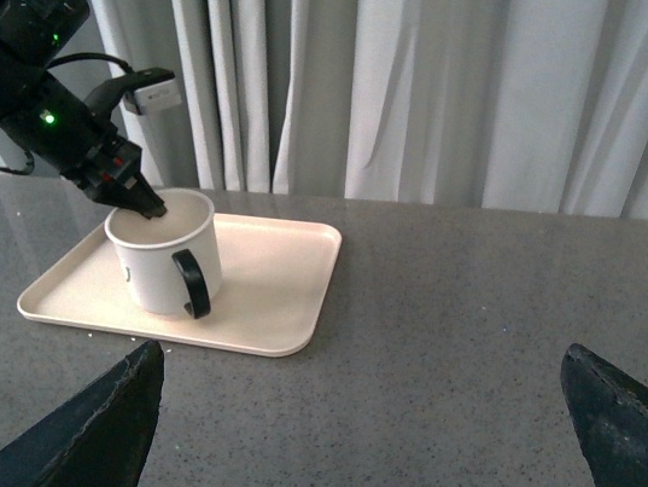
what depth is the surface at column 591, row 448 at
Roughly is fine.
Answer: ~0.09 m.
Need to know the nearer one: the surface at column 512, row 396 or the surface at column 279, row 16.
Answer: The surface at column 512, row 396.
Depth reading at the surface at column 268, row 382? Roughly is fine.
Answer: ~0.40 m.
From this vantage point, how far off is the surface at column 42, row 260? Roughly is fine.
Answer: ~0.57 m.
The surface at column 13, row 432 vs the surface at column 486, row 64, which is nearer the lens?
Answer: The surface at column 13, row 432.
